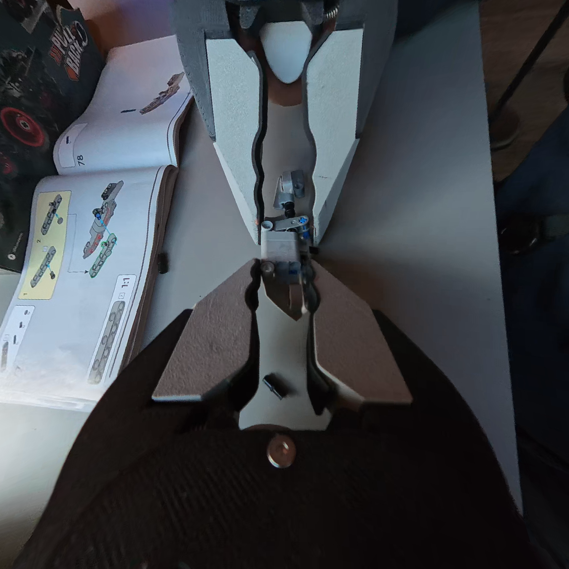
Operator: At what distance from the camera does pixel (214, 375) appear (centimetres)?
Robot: 6.9
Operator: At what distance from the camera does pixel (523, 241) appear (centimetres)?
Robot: 19.1
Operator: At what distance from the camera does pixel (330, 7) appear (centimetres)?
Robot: 10.6
